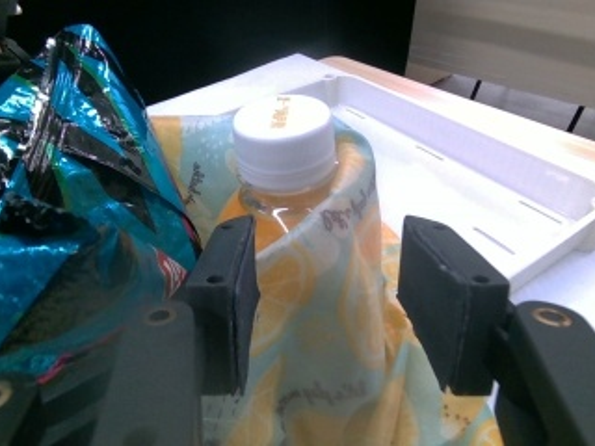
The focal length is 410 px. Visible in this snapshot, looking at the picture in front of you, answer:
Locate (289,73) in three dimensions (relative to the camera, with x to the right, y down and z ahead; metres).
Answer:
(-0.012, -0.219, 0.591)

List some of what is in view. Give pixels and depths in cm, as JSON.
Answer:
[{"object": "bottle", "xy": [285, 157], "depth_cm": 10.2}]

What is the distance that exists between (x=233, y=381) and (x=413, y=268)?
46 mm

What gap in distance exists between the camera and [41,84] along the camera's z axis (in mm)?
116

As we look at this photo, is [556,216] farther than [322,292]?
Yes

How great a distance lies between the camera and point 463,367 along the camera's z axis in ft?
0.244

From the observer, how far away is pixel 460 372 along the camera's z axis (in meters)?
0.075

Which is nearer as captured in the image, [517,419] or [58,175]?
[517,419]

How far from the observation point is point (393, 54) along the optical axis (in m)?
1.410

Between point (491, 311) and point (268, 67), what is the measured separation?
60.8 centimetres

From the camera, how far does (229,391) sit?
0.074m

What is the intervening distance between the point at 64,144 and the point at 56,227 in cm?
3.1

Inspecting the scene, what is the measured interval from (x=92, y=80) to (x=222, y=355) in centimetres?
10.0

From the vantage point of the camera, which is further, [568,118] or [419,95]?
[568,118]

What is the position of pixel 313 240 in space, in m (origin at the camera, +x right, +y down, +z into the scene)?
(0.004, 0.004, 0.099)

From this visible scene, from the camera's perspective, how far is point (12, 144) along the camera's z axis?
0.102m

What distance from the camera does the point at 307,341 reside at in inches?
4.86

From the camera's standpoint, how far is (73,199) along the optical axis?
4.18 inches
